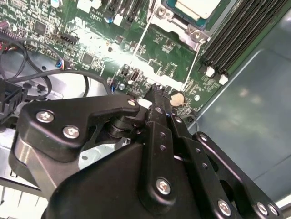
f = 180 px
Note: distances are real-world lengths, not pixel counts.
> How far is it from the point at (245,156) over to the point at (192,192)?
10.7 centimetres
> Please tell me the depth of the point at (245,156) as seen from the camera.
15.6 centimetres
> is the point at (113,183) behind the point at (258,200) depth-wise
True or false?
False
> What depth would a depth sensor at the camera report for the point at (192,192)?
7.4 centimetres
